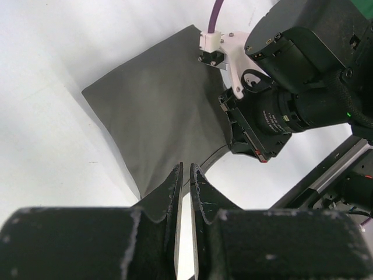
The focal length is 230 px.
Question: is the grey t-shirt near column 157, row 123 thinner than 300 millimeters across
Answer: Yep

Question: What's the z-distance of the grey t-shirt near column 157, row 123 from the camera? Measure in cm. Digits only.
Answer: 30.6

